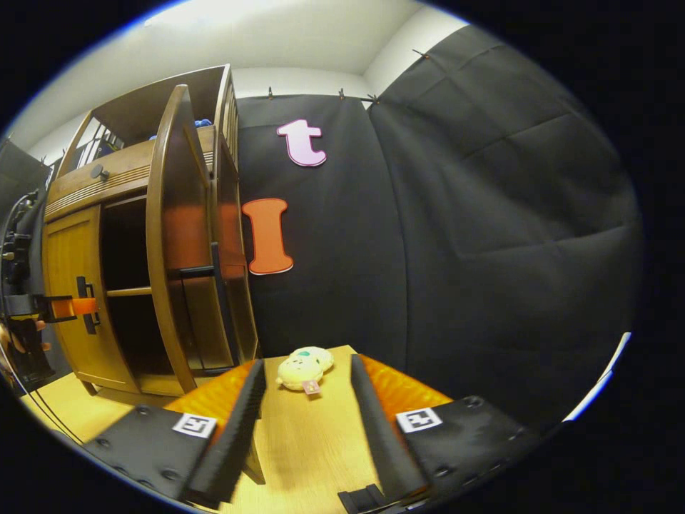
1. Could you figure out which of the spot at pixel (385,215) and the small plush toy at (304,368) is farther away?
the spot at pixel (385,215)
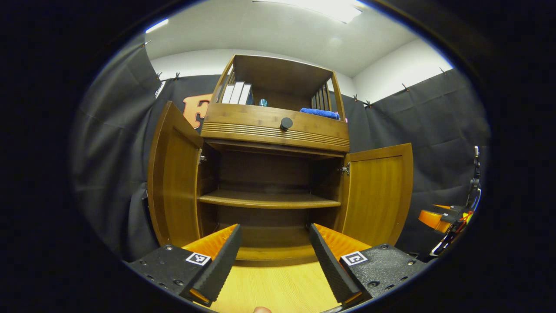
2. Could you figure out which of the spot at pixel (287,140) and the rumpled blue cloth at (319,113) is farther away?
the rumpled blue cloth at (319,113)
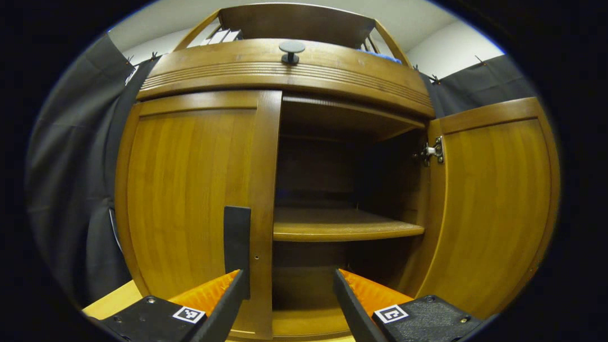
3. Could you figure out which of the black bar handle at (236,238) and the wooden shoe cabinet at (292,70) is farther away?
the wooden shoe cabinet
